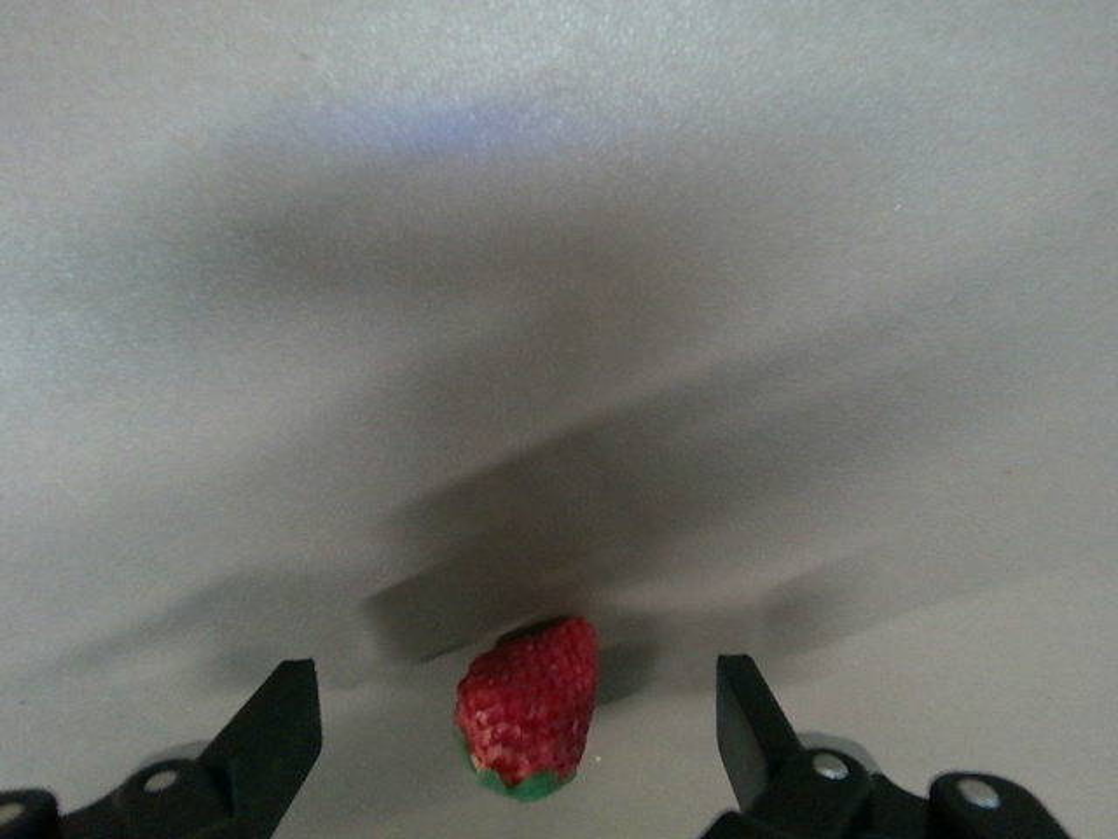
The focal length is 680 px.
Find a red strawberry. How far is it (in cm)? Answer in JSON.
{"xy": [526, 691], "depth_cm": 14.6}
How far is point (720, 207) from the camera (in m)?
0.12
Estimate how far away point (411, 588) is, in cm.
15.7
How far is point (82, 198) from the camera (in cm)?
12.2
